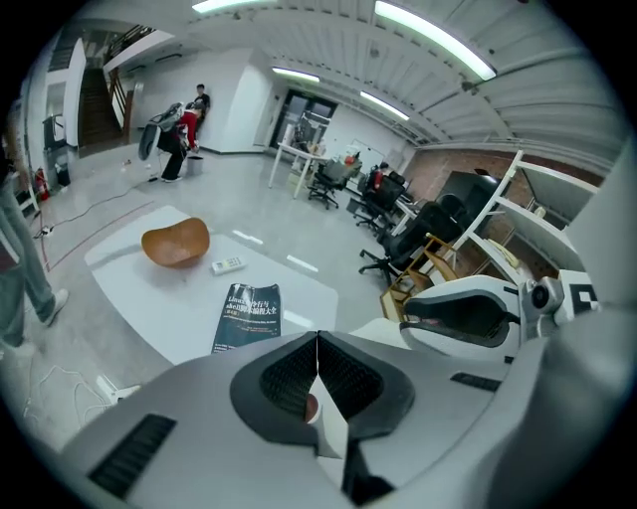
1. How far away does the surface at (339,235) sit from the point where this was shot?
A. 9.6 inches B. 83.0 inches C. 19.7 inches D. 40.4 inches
B.
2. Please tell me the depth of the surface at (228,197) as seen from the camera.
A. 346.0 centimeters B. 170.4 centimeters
B.
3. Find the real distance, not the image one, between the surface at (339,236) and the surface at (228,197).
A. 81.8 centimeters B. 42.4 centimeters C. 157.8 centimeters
C.
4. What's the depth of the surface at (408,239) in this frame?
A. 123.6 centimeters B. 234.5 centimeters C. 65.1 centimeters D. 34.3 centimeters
A.
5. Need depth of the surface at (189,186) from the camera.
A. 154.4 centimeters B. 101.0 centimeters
A.
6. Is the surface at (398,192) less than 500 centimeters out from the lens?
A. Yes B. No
A.
